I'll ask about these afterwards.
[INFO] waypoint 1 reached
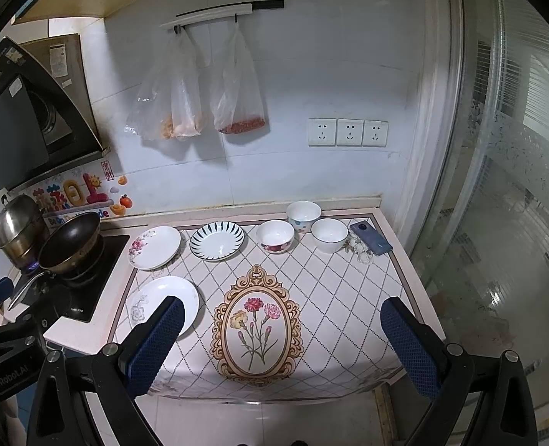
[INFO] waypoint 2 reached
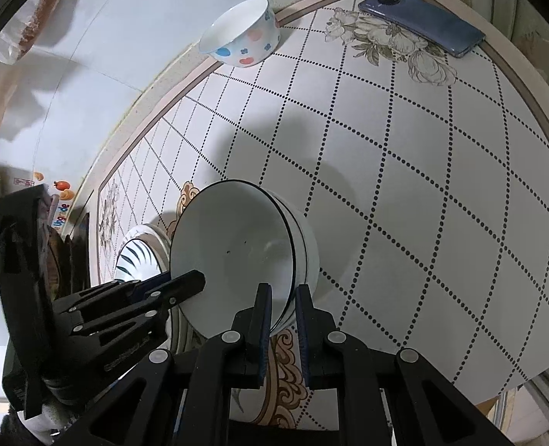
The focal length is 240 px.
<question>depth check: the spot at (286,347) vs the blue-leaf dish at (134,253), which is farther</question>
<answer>the blue-leaf dish at (134,253)</answer>
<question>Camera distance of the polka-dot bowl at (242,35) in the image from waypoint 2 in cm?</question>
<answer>approximately 21.2 cm</answer>
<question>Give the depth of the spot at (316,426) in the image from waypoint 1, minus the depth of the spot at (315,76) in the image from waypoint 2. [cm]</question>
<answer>61.9 cm</answer>
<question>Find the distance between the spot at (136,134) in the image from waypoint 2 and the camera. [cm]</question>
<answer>approximately 44.7 cm</answer>
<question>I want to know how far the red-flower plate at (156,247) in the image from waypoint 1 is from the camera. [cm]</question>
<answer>approximately 78.0 cm</answer>
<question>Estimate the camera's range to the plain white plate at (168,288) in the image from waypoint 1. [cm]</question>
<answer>approximately 63.6 cm</answer>
